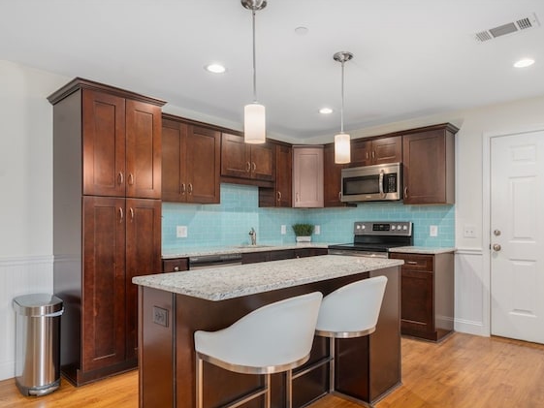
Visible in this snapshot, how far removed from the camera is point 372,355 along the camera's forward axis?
2490 mm

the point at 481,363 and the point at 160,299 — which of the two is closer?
the point at 160,299

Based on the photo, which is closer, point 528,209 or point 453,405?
point 453,405

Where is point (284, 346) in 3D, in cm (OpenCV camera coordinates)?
(6, 63, 169)

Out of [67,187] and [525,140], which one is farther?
[525,140]

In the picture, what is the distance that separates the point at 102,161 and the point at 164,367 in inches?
68.8

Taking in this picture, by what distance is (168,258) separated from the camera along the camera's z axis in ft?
11.0

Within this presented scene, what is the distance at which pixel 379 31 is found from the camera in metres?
2.46

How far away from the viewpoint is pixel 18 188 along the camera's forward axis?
3.05 meters

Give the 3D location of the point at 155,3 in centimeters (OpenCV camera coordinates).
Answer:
(-65, -113, 219)

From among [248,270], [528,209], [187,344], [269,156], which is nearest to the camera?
[187,344]

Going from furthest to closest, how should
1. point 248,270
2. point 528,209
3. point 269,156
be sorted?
point 269,156
point 528,209
point 248,270

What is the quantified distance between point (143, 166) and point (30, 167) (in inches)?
33.7

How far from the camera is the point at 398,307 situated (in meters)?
2.79

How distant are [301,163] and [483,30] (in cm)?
293

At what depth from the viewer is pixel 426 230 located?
14.5 ft

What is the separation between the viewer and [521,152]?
12.4 ft

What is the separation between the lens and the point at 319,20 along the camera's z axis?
234cm

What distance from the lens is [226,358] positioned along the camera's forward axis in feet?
5.47

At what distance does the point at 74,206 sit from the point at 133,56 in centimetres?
121

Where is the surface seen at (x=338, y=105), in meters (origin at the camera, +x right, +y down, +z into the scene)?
(0.73, -1.07, 4.12)

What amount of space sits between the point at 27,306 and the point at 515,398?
343 cm

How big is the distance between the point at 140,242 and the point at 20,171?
3.47 ft
